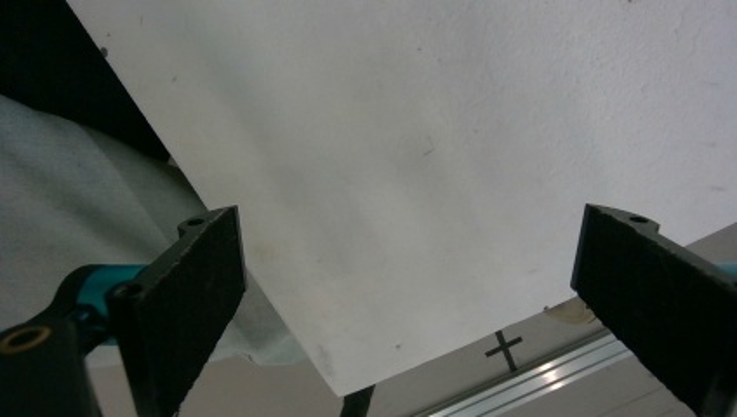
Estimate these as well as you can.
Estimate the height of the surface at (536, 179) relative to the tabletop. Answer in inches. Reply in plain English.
Relative to the tabletop, the height of the surface at (536, 179) is 0 inches.
